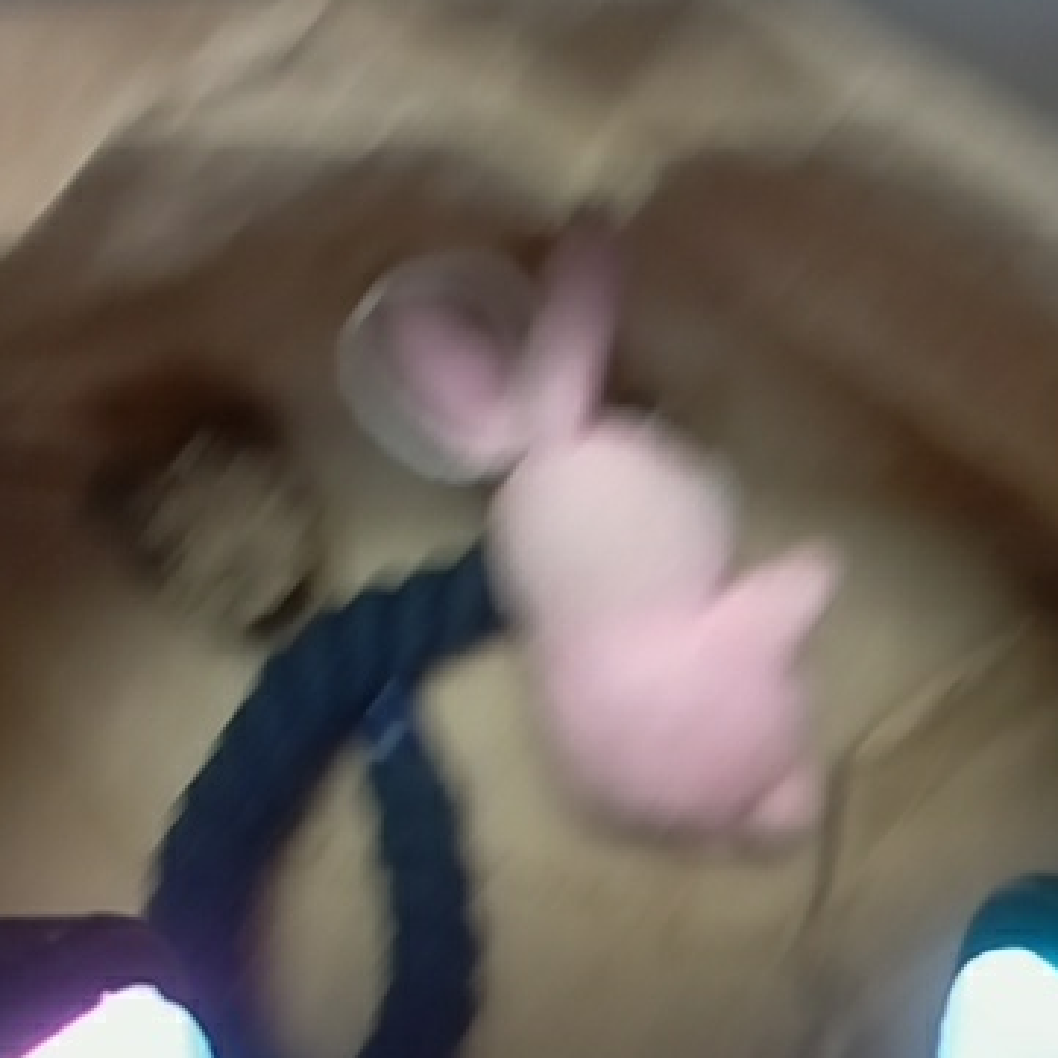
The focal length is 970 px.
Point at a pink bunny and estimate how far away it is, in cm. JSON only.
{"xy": [675, 704], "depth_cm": 13.5}
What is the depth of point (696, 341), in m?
0.158
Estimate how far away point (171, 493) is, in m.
0.148
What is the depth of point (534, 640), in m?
0.145
